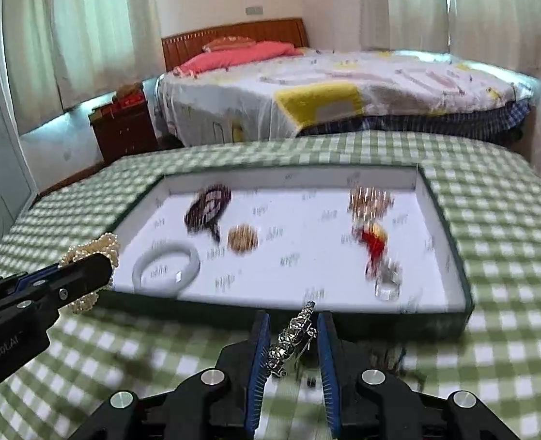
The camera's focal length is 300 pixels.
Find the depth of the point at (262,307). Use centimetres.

17.9

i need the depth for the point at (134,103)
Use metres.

1.958

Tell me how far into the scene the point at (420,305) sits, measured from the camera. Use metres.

0.196

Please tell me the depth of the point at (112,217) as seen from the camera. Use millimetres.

401

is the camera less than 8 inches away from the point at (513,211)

no

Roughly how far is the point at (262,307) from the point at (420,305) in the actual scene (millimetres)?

118

